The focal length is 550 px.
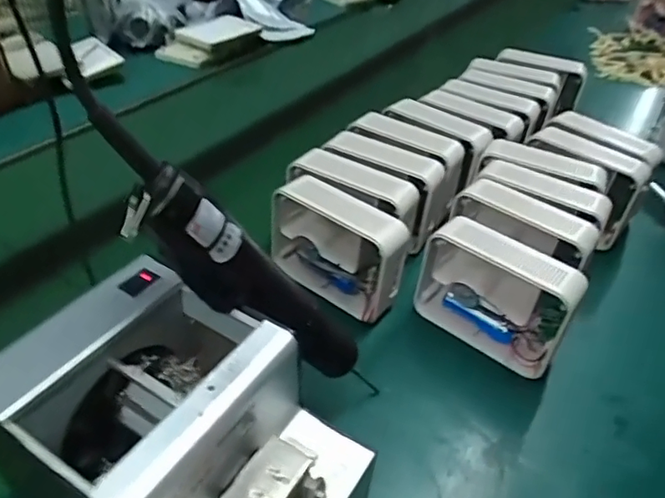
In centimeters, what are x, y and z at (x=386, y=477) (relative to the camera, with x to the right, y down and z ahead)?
(3.8, 16.2, 39.0)

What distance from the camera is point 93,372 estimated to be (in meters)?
0.298

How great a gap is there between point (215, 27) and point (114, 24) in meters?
0.189

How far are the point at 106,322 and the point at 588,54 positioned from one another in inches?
42.20

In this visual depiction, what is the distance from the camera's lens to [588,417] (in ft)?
1.443

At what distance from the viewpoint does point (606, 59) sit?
3.416ft

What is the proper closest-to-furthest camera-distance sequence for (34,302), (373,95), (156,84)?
(34,302)
(156,84)
(373,95)

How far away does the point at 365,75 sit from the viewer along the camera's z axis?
39.41 inches

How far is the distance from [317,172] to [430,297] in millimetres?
158

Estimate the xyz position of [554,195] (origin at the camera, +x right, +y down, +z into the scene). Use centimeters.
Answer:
(20.5, -5.0, 50.9)

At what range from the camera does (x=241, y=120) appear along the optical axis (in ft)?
3.305

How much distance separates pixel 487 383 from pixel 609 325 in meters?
0.157

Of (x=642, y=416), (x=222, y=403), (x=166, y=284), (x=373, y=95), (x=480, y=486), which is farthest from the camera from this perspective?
(x=373, y=95)

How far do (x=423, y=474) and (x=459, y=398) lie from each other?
0.079 metres

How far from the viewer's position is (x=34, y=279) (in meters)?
0.573

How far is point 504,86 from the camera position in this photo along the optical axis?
68.7 cm

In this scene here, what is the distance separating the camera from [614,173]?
55.6 cm

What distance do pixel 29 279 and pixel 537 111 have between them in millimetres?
602

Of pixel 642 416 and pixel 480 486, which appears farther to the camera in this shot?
pixel 642 416

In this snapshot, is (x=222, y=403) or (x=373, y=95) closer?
(x=222, y=403)

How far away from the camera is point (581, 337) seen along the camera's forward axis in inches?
20.05

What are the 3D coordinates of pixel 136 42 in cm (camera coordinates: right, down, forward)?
(-34.8, -36.7, 97.6)

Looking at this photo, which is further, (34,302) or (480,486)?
(34,302)
